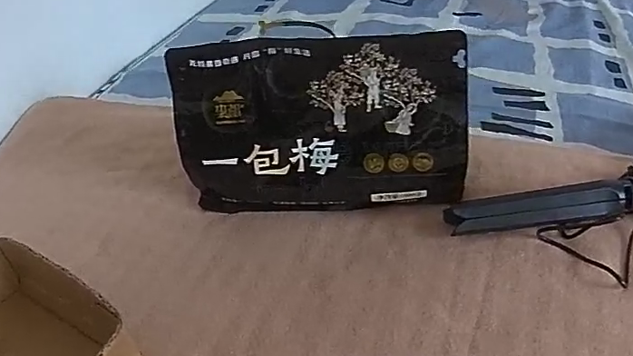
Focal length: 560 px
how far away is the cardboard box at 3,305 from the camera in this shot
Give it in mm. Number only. 416
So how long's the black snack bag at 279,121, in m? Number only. 0.233
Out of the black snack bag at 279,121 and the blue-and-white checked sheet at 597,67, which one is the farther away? blue-and-white checked sheet
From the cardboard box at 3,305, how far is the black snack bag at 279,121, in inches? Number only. 10.7
